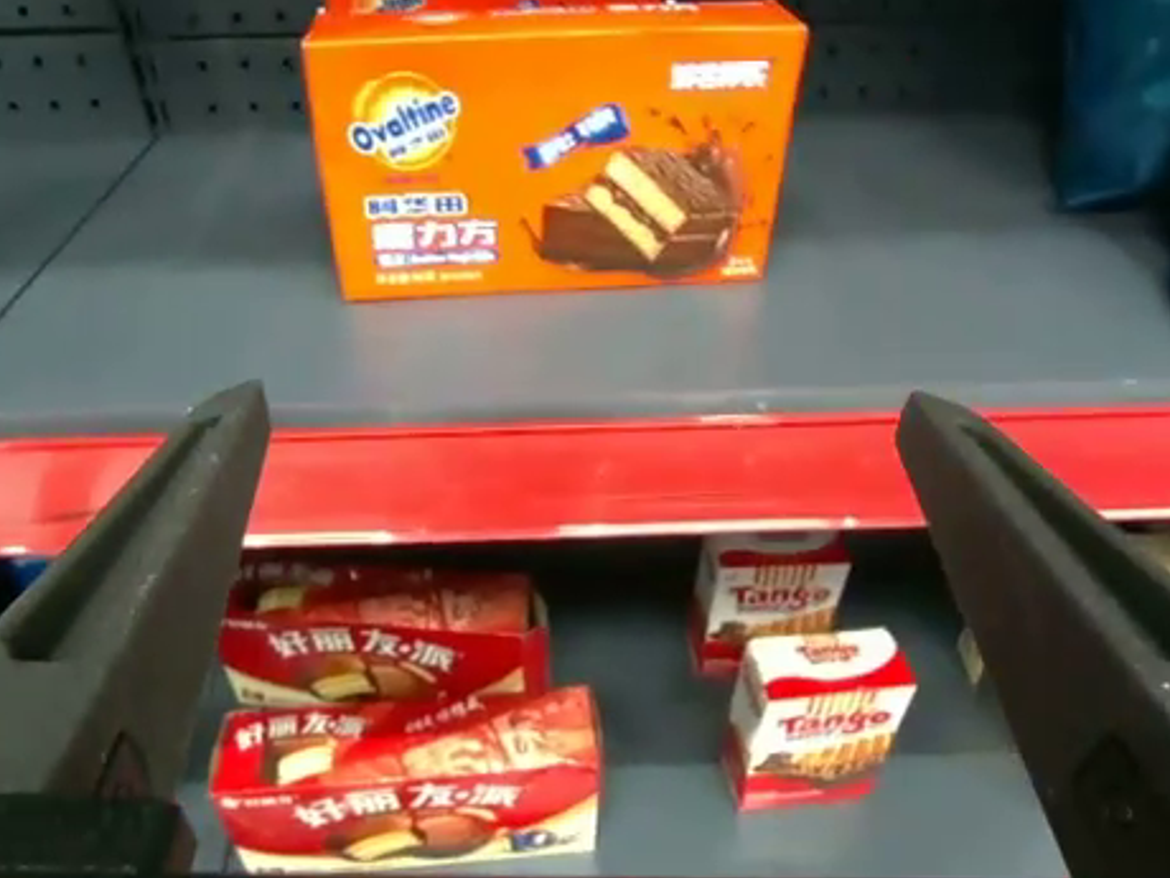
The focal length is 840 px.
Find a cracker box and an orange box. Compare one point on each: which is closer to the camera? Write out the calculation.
Cracker box: pixel (385, 785), depth: about 49.0 cm
Orange box: pixel (553, 141), depth: about 30.2 cm
Compare the depths: 30.2 < 49.0
Closer to the camera: orange box
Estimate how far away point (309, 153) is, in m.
0.470
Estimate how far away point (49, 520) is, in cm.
28.6
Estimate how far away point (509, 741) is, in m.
0.499
